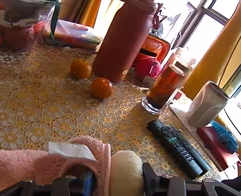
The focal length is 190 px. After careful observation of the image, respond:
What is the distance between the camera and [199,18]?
2635 mm

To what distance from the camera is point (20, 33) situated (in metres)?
0.41

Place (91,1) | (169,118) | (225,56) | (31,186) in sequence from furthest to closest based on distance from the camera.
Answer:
(91,1) → (225,56) → (169,118) → (31,186)

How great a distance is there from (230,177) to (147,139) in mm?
284

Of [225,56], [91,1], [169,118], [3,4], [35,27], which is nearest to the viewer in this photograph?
[3,4]

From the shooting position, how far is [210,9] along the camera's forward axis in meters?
2.52

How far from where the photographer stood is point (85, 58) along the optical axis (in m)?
0.58

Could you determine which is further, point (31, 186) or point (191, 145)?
point (191, 145)

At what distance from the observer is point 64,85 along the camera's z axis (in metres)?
0.42

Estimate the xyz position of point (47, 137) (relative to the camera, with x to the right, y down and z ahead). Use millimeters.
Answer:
(-114, 60, 282)

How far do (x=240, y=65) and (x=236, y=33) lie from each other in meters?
0.28

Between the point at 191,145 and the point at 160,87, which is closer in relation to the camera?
the point at 191,145

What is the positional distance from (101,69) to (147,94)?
5.55 inches

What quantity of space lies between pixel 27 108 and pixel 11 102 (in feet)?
0.11

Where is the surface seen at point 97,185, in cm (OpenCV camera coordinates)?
(-1.5, 5.5, 11.2)

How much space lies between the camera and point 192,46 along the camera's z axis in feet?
9.29

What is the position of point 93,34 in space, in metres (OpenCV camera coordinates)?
(-0.093, -0.218, 0.639)

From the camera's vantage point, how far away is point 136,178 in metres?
0.11

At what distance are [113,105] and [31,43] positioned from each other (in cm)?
27.6

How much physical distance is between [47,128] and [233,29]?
1.00 meters

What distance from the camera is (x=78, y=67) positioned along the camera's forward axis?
1.475 feet

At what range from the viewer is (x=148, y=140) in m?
0.40
